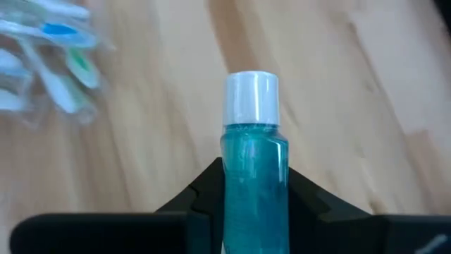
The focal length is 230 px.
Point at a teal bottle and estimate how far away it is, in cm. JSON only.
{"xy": [254, 152], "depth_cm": 8.5}
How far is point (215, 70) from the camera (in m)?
0.186
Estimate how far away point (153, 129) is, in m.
0.171
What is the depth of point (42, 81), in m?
0.157
